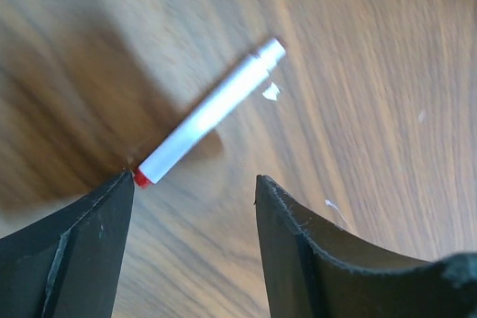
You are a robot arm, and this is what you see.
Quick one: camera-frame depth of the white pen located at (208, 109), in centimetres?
15.3 centimetres, roughly.
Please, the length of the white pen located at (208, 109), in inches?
Around 3.4 inches, longest side.
